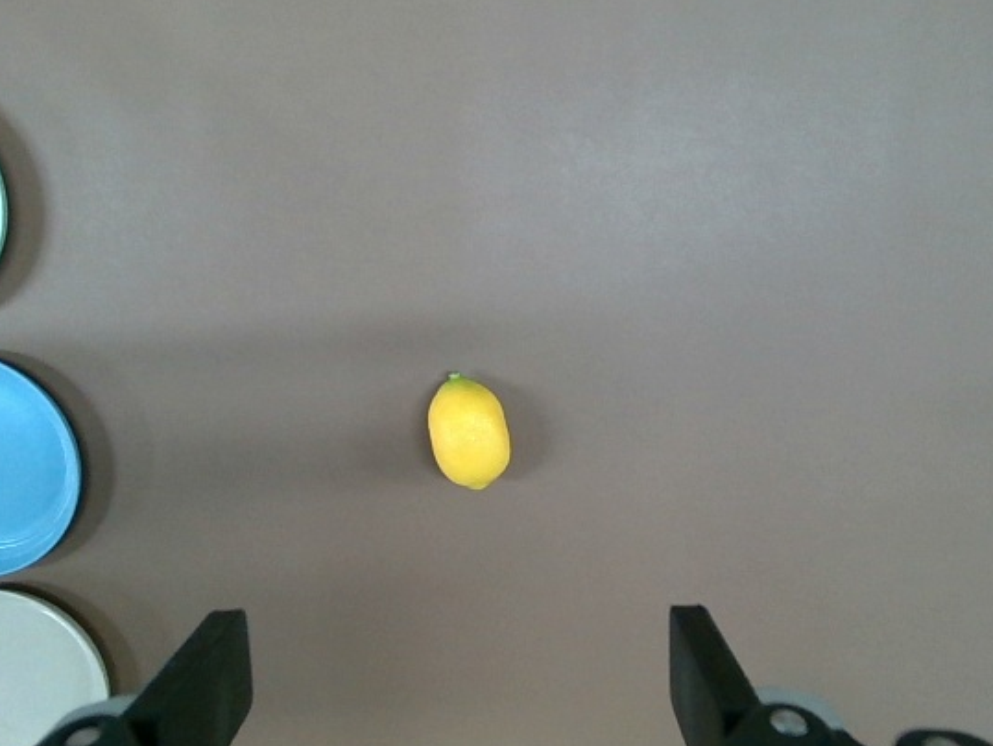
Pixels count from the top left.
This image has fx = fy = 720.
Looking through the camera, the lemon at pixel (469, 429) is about 53.5cm away.
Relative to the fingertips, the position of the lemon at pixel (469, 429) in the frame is higher.
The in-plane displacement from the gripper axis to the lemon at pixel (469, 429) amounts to 1.5cm to the left and 3.7cm down.
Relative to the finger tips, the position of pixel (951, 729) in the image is lower.
